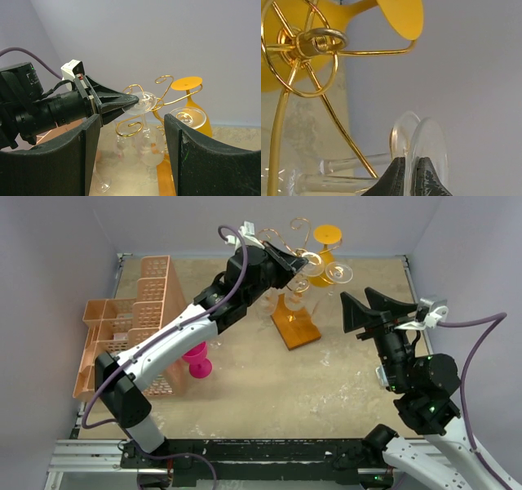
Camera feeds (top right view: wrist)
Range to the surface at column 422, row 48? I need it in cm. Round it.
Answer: 72 centimeters
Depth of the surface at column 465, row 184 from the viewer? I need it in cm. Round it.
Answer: 64 centimeters
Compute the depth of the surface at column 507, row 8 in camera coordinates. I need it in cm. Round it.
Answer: 63 centimeters
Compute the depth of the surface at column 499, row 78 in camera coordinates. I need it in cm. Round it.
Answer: 63 centimeters
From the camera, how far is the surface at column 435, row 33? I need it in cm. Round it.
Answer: 71 centimeters
